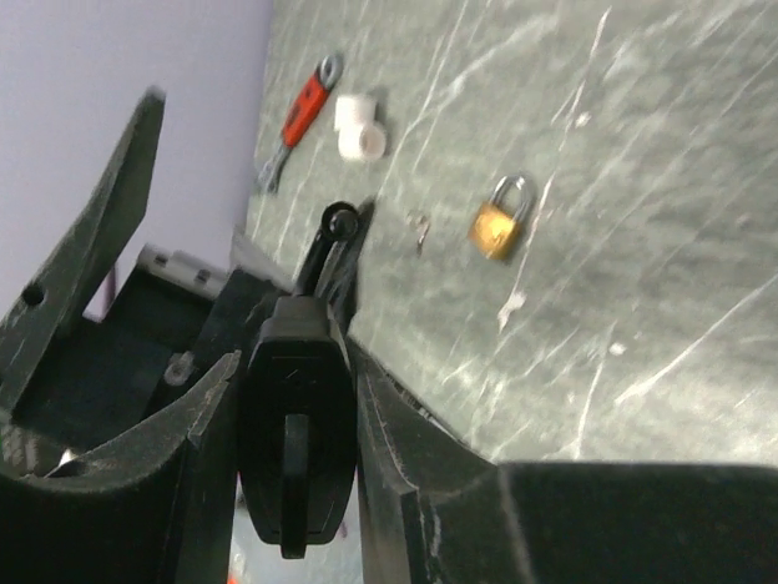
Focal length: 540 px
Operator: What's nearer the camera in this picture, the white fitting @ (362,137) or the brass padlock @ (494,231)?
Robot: brass padlock
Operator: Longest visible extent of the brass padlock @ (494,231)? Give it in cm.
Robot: 5.8
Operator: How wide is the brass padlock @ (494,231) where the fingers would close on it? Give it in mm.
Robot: 31
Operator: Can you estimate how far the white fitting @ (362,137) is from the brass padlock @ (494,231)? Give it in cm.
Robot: 17.0
